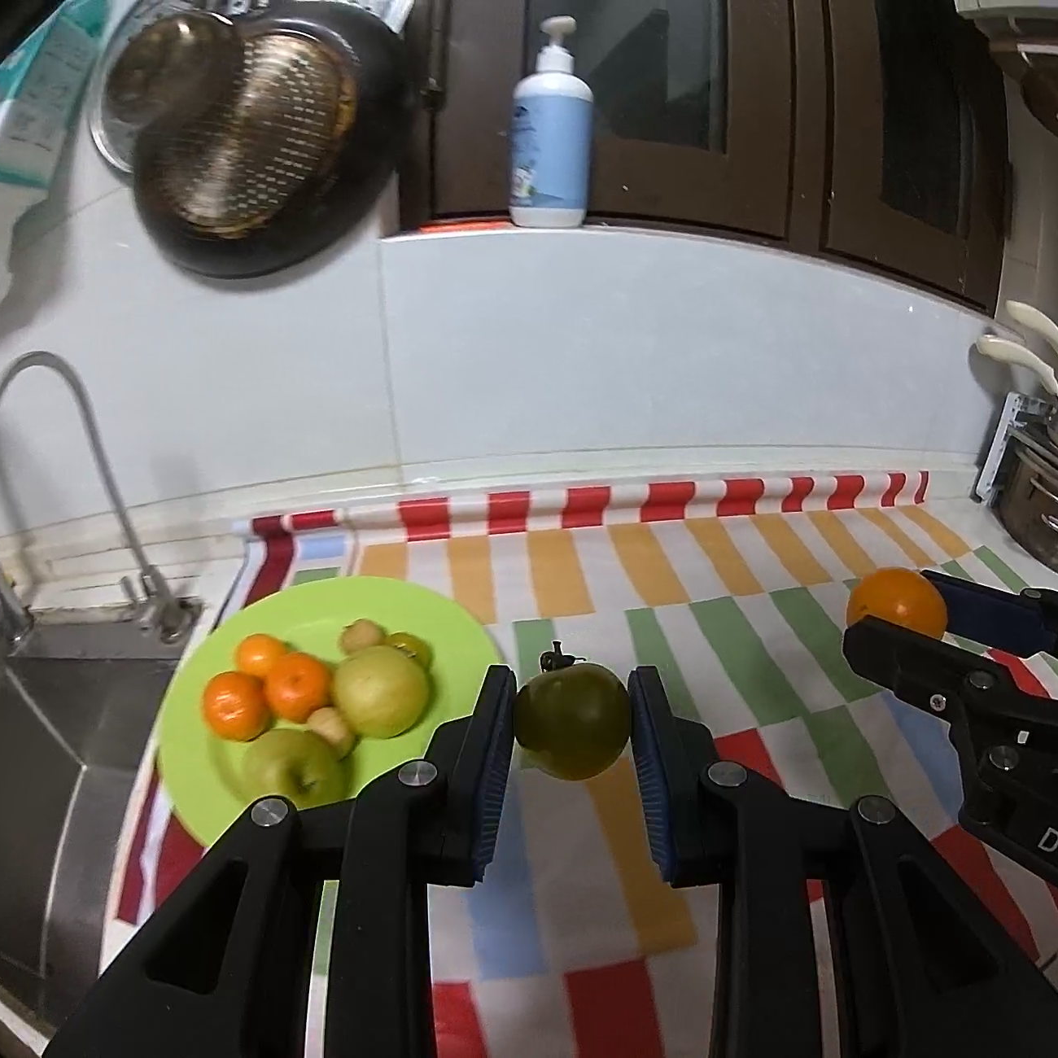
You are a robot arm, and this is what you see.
[request] In the picture, would the orange seen at x=900, y=596 be moved right or left to get to the striped cloth seen at x=570, y=953?
[reply] left
[request] Against the orange seen at x=900, y=596 as a reference, what is the depth of the lime-green plate seen at x=308, y=615 relative to the camera? Answer farther or closer.
[reply] farther
[request] Getting the dark green fruit seen at x=574, y=710 to the lime-green plate seen at x=308, y=615 means moving it which way on screen, right or left?
[reply] left
[request] Can you tell me if the dark green fruit seen at x=574, y=710 is narrow enough for a gripper that opens to 51 millimeters?
[reply] yes
[request] Is the dark green fruit seen at x=574, y=710 at a smaller or larger distance from the camera than the lime-green plate seen at x=308, y=615? Say closer or farther.
[reply] closer
[request] In the image, should the orange seen at x=900, y=596 move up or down to reach the striped cloth seen at x=570, y=953?
[reply] down
